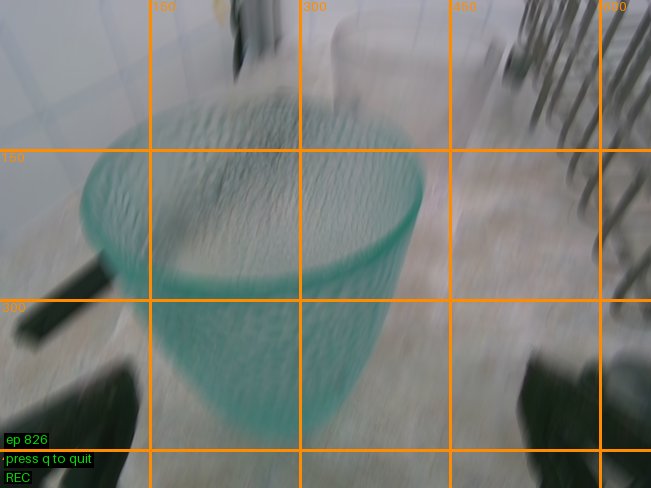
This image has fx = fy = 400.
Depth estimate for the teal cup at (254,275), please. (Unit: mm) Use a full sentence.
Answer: By my estimate, the teal cup at (254,275) is 158mm from the camera.
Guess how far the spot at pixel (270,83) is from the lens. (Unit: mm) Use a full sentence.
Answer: The spot at pixel (270,83) sits 382mm from the camera.
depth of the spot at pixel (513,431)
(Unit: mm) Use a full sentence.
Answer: The spot at pixel (513,431) sits 145mm from the camera.
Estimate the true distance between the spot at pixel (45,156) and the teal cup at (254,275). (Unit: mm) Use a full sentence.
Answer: Measured point to point, the spot at pixel (45,156) and the teal cup at (254,275) are 227mm apart.
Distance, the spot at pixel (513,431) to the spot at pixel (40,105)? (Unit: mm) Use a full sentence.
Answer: Going straight from the spot at pixel (513,431) to the spot at pixel (40,105) covers 337mm.
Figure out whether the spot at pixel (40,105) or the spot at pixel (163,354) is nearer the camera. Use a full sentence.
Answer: The spot at pixel (163,354) and the spot at pixel (40,105) differ in depth, and the closer of them is the spot at pixel (163,354).
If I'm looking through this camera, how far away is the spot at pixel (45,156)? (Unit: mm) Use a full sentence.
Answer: From the lens, the spot at pixel (45,156) is about 284mm away.
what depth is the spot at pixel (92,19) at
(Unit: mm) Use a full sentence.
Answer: Relative to the camera, the spot at pixel (92,19) sits at a depth of 293mm.
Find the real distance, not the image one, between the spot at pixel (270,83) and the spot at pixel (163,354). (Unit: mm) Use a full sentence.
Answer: From the spot at pixel (270,83) to the spot at pixel (163,354) it is 296mm.
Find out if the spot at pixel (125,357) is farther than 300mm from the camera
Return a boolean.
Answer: false
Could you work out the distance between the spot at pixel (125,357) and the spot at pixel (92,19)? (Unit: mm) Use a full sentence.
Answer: The vector from the spot at pixel (125,357) to the spot at pixel (92,19) has a length of 267mm.
